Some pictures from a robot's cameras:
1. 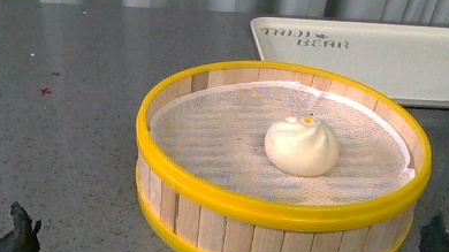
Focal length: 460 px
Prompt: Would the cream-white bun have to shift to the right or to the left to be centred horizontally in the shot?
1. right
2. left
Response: 2

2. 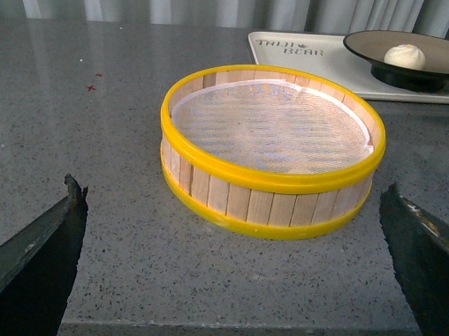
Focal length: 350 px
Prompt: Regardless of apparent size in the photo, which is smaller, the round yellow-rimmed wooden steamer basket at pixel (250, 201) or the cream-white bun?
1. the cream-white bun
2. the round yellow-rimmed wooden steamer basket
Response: 1

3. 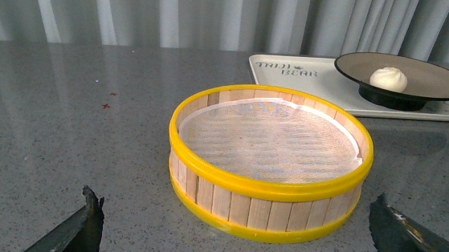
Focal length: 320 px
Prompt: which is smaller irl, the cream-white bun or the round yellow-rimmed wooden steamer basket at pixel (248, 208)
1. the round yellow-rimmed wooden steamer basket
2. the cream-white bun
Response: 2

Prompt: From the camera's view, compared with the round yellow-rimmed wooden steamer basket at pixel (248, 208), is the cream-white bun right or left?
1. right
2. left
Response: 1

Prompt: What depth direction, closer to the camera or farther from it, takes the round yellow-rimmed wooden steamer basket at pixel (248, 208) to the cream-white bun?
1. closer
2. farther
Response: 2

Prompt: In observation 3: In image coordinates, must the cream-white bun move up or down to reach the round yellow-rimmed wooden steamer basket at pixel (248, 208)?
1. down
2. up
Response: 1

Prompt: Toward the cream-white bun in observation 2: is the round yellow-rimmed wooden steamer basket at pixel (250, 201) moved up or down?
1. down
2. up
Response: 2

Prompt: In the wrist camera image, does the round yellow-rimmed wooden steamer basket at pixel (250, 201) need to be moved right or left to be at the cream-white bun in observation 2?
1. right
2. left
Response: 1

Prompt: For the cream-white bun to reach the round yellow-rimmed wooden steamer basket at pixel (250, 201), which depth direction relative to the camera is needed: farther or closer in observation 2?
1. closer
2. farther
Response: 1

